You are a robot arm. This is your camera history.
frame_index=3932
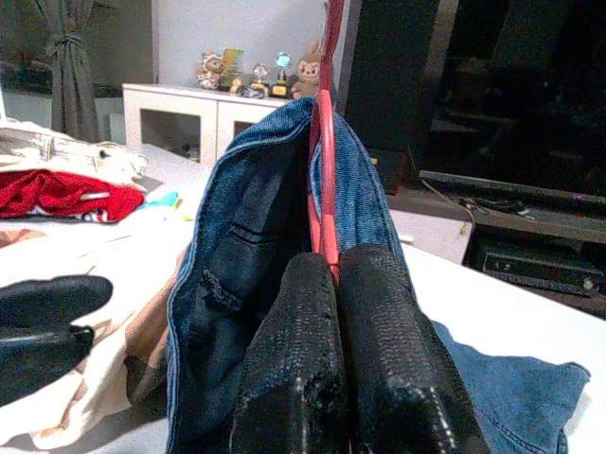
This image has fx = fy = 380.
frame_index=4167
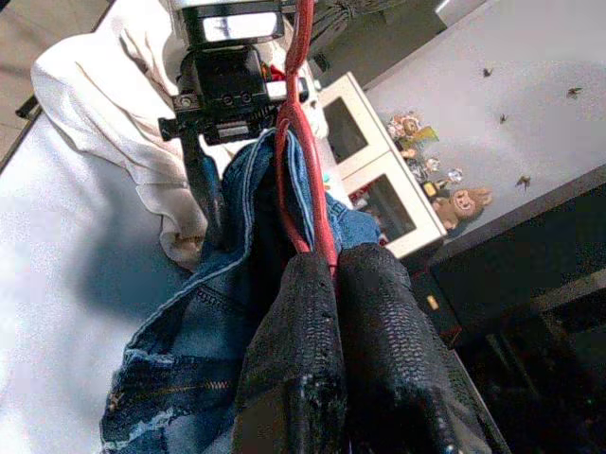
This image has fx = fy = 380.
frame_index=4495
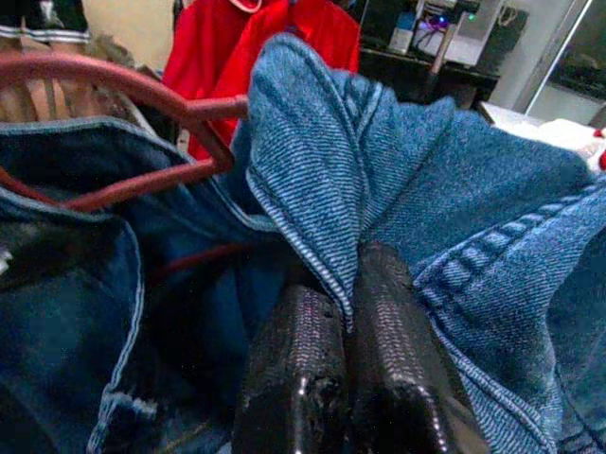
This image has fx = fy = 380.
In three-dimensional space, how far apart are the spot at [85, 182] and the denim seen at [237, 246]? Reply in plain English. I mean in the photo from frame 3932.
approx 58.6 cm

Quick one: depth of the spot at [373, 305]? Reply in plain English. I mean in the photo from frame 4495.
Looks like 6.7 cm.

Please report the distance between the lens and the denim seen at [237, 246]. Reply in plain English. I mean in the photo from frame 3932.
I'd say 23.0 cm.

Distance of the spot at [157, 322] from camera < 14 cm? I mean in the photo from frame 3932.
no

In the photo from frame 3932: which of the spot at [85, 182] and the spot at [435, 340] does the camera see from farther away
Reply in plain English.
My answer is the spot at [85, 182].

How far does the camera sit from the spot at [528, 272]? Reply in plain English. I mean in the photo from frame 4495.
That's 8.7 cm.

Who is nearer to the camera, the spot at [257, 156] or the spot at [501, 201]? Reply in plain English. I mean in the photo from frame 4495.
The spot at [257, 156] is closest.

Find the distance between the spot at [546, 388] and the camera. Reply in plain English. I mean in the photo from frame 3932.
It's about 34.6 cm away.

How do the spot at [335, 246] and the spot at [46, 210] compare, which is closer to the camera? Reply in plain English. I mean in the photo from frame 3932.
It looks like the spot at [335, 246] is nearer.

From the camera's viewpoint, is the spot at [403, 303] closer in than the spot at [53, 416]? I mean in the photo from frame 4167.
yes

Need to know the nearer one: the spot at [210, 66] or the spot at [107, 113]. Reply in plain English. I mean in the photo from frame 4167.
The spot at [210, 66].

